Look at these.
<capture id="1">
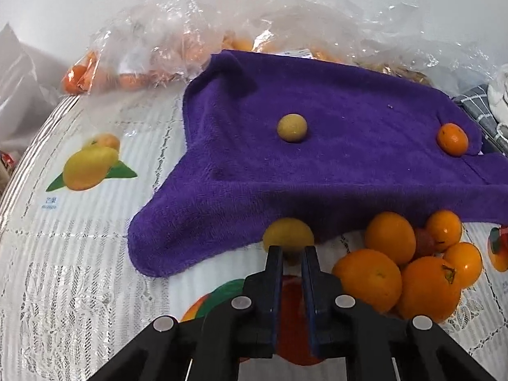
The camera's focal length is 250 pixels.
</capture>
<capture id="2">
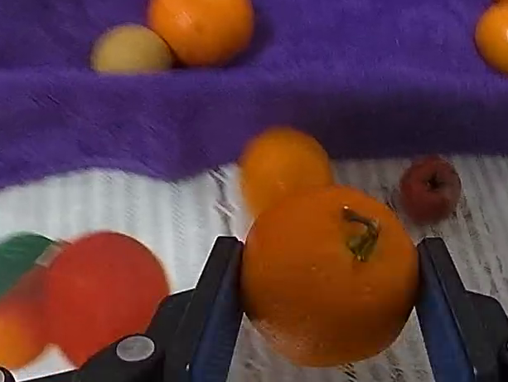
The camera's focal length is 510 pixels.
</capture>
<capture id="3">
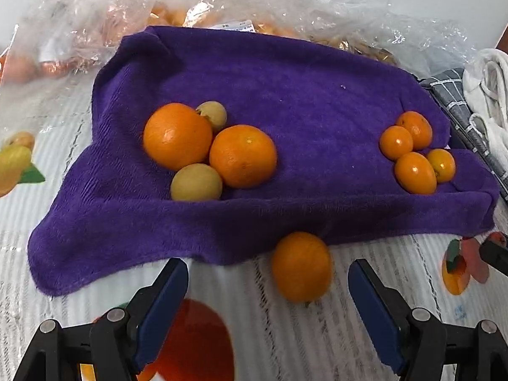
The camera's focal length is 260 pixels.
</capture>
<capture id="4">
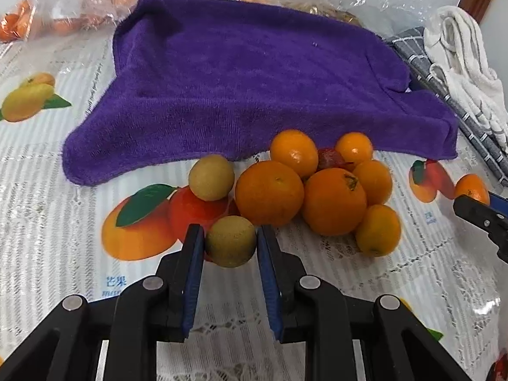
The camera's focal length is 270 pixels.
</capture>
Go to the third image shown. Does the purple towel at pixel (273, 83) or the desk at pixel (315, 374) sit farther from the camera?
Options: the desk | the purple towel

the purple towel

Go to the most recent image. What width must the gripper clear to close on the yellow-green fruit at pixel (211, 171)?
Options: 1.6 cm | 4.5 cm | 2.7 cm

2.7 cm

